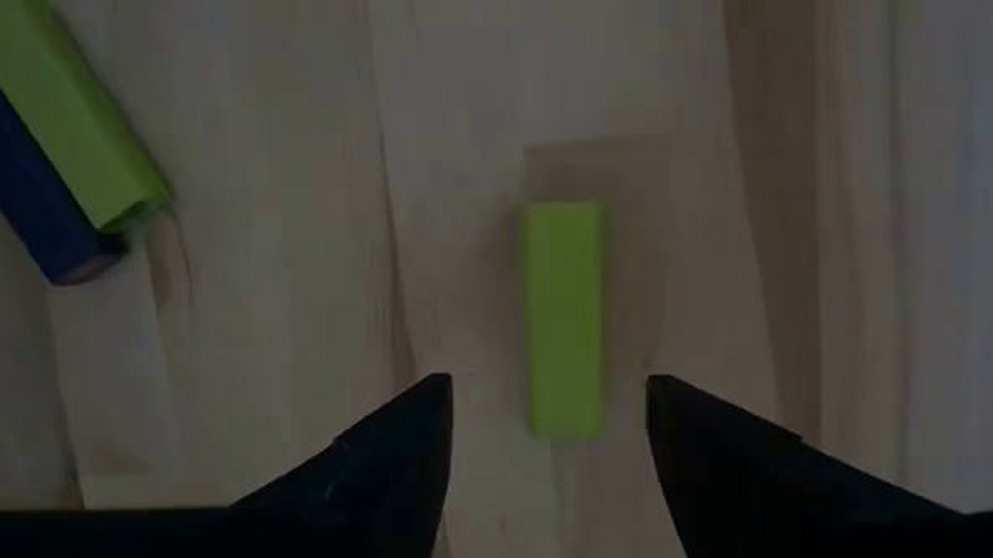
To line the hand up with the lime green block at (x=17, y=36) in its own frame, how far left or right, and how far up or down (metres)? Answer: Move the gripper 0.168m left and 0.076m up.
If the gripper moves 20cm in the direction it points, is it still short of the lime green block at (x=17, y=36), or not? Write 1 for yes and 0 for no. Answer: 0
